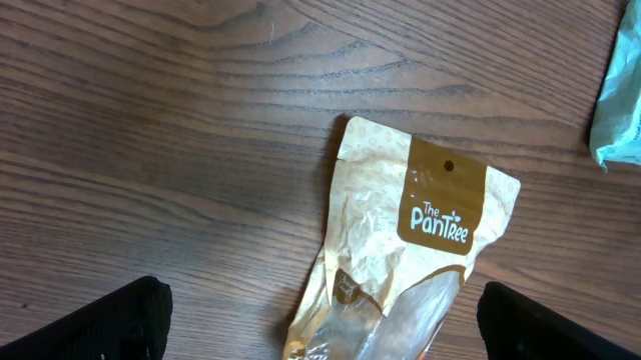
Along the tool's pointing axis, how far past the tip is the crinkled tan pouch near [422, 203]? [centimetres] Number only. -> 10.5
How far must the arm move sideways so the gripper is aligned with the crinkled tan pouch near [422, 203]? [centimetres] Number only. Count right as positive. -> 6.3
How far from the camera would you say the teal packet near [615, 134] is? [centimetres] Number only. -> 23.5
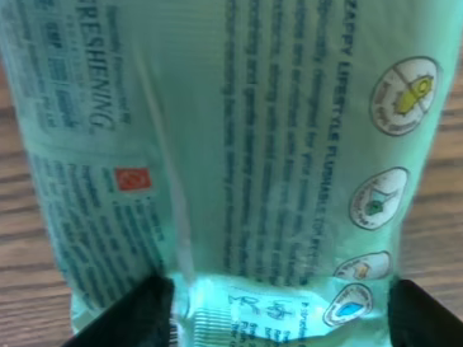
How far must the arm move sideways so the gripper is aligned with the teal packet near [231, 52]? [centimetres] Number only. Use signs: + is right. -> -0.9
How far from the camera would you say the teal packet near [231, 52] is? [centimetres] Number only. -> 7.0
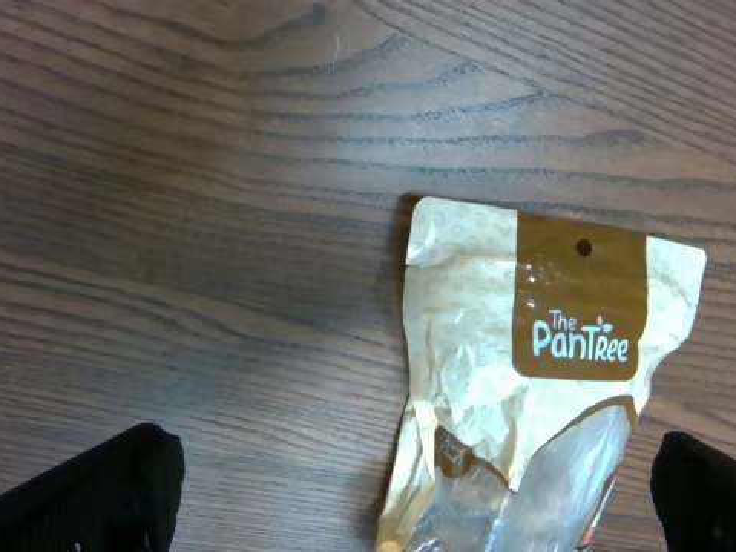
How far must the arm move sideways so the gripper is aligned with the crinkled tan pouch near [552, 301]? [centimetres] Number only. Positive means right. -> 5.7
How far from the camera would you say the crinkled tan pouch near [552, 301] is? [centimetres] Number only. -> 20.1
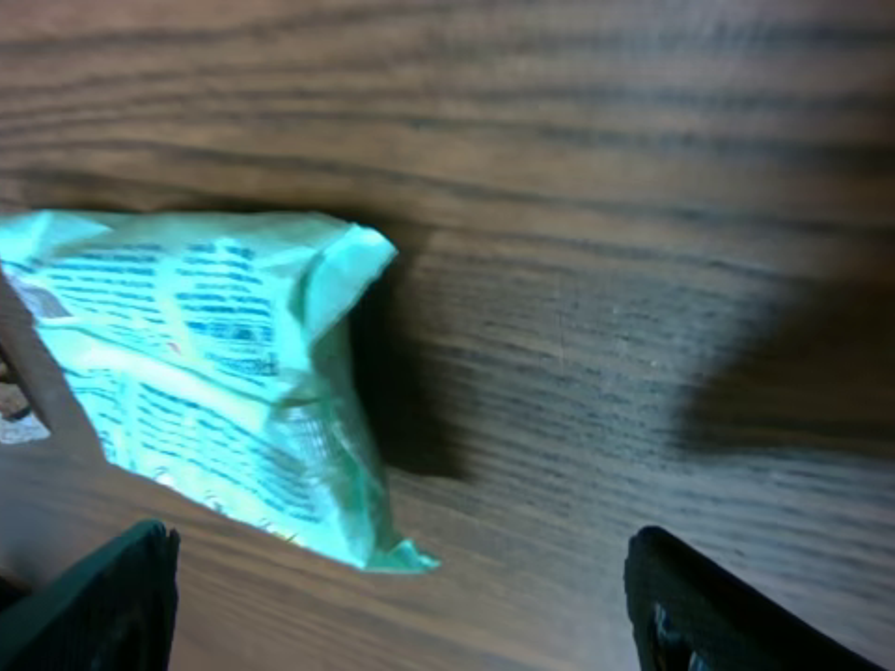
How far must the arm move sideways so the gripper is aligned with the teal packet near [189, 306]? [centimetres] Number only. Positive means right. -> -4.1
How far from the camera would you say the teal packet near [189, 306] is? [centimetres] Number only. -> 11.0
